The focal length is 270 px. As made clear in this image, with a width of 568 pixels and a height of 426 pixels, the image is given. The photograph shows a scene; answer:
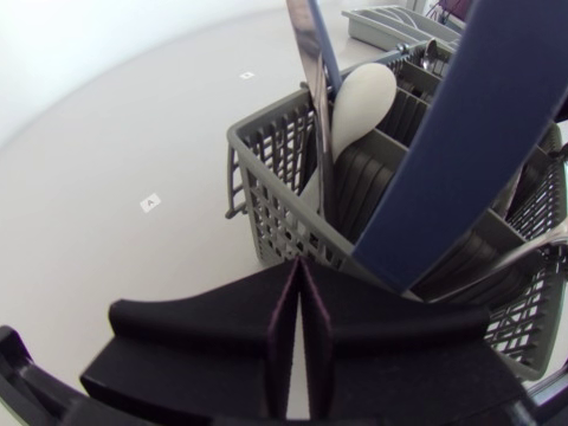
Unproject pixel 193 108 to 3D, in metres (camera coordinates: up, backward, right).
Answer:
(0.128, -0.302, -0.114)

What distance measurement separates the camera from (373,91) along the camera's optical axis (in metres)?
0.106

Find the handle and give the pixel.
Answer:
(488, 118)

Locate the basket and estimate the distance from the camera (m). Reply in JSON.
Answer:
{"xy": [275, 213], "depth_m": 0.120}

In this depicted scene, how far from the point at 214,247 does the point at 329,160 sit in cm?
12.0

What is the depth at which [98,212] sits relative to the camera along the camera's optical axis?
21.5 centimetres

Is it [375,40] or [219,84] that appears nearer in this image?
[219,84]

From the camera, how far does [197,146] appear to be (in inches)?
10.37

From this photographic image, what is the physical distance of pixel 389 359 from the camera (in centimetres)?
3.9

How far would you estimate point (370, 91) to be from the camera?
10.6 cm

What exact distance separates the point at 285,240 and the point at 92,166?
0.258 m

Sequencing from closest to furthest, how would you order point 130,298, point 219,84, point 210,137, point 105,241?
1. point 130,298
2. point 105,241
3. point 210,137
4. point 219,84

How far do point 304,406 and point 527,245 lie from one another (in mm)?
154

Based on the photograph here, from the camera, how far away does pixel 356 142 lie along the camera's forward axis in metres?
0.122

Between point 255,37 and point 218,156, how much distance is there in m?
0.340

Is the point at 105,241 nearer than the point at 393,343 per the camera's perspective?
No

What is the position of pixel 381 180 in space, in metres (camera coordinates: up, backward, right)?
(0.015, -0.121, 0.046)

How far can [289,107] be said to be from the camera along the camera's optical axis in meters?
0.123

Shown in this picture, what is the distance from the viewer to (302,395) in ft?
0.470
